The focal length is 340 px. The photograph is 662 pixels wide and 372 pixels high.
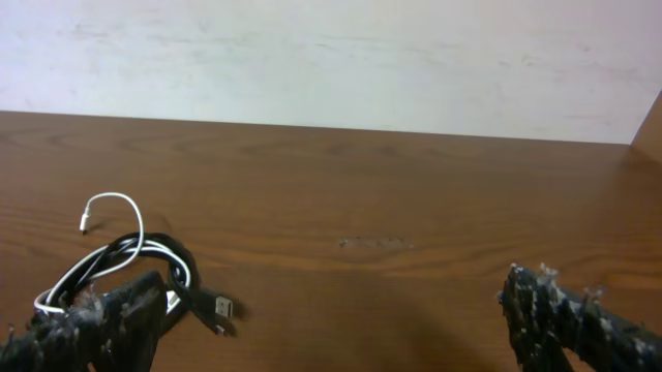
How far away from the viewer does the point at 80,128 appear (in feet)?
1.838

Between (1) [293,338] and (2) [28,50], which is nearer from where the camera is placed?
(1) [293,338]

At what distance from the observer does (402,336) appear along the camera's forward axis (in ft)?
0.867

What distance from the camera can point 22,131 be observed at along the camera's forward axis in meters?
0.541

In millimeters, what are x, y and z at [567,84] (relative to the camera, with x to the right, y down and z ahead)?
(403, -169, 560)

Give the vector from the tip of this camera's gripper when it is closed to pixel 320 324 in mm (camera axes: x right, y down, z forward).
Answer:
(-6, 79, 176)

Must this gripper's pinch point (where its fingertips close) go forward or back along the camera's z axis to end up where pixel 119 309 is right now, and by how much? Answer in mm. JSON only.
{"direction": "back", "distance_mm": 20}

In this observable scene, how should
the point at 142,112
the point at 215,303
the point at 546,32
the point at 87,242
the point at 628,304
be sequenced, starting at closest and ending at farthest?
the point at 215,303
the point at 628,304
the point at 87,242
the point at 546,32
the point at 142,112

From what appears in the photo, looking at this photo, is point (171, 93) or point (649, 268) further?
point (171, 93)

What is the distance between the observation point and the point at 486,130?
1.976ft

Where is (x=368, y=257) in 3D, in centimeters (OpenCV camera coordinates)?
(4.1, 7.3, 33.7)

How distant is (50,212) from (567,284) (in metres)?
0.551

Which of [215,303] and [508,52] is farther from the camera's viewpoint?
[508,52]

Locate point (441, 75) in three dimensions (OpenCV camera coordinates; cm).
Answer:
(18.8, -18.1, 55.6)

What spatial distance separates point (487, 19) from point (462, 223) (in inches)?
13.25

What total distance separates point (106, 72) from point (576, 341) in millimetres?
688

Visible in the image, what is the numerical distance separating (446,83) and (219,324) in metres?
0.500

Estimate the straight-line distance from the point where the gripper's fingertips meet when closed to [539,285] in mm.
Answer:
54

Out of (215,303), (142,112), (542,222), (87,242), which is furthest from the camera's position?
(142,112)

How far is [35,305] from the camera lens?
244 millimetres

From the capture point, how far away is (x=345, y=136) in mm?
575

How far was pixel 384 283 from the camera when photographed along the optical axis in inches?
12.16

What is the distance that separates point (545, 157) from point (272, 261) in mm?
479

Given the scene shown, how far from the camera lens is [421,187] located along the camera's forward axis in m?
0.451

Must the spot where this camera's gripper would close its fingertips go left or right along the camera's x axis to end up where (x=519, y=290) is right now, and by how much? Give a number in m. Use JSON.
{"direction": "right", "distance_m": 0.050}

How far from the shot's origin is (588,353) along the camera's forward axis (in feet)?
0.214

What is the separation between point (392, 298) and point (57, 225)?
1.181ft
